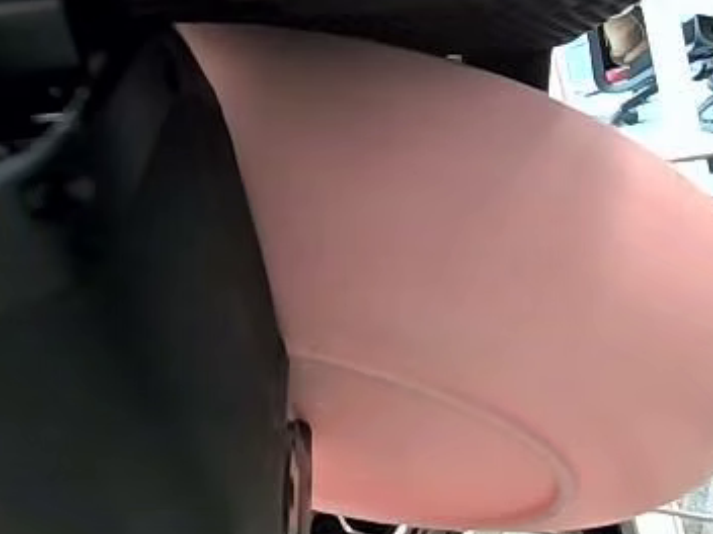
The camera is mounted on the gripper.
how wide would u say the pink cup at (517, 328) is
approximately 66 mm
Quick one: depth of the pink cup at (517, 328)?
approximately 89 mm
